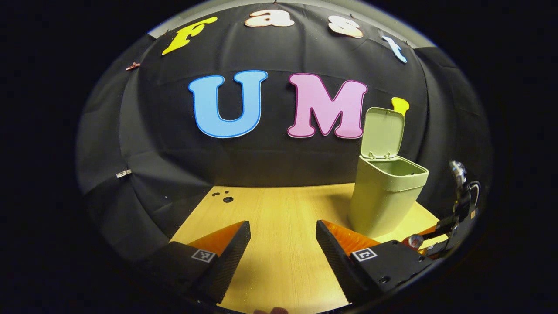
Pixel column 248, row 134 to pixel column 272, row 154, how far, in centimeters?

approx 13.9 cm

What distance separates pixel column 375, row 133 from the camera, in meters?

Estimated at 0.391 m.

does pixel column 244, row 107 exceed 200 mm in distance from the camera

Yes

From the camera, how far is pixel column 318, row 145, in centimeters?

58.9 cm, roughly.

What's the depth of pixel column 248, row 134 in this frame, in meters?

Depth: 0.539 m.

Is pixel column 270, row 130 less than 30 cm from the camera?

No

